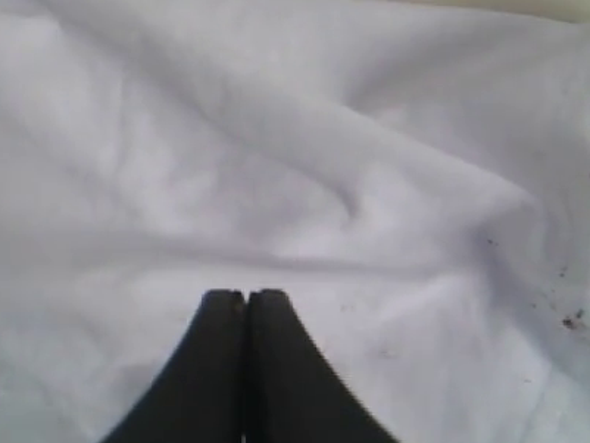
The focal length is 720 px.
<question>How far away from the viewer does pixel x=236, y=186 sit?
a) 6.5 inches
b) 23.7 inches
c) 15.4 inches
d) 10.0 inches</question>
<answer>d</answer>
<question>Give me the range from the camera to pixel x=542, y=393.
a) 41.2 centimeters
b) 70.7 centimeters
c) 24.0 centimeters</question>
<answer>c</answer>
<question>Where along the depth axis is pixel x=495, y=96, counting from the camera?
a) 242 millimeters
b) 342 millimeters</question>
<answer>a</answer>
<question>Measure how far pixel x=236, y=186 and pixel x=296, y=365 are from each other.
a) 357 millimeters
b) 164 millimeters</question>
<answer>b</answer>
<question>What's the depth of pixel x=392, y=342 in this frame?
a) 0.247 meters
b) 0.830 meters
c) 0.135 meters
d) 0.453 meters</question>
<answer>a</answer>
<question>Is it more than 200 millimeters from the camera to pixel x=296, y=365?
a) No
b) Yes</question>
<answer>a</answer>
